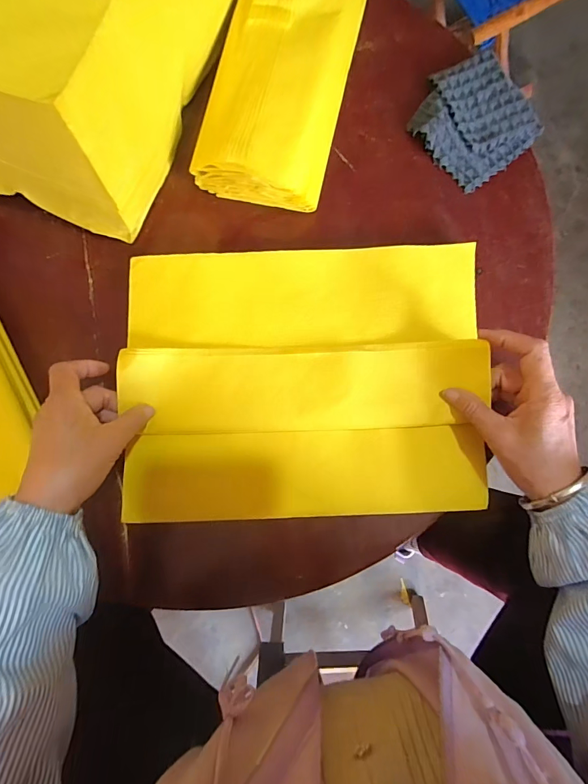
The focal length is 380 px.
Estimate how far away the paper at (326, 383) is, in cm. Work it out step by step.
Endpoints: (116, 383), (491, 383)
Physical size ≈ 37.1 cm
Size in the image = 491 - 116 = 375 px
Distance from the camera = focal length * physical size / size in the image = 380 * 37.1 / 375 = 37.6 cm
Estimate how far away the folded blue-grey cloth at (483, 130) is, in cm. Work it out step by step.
Endpoints: (431, 74), (504, 170)
Physical size ≈ 13.2 cm
Size in the image = sqrt((504 - 431)^2 + (170 - 74)^2) = 121 px
Distance from the camera = focal length * physical size / size in the image = 380 * 13.2 / 121 = 41.5 cm
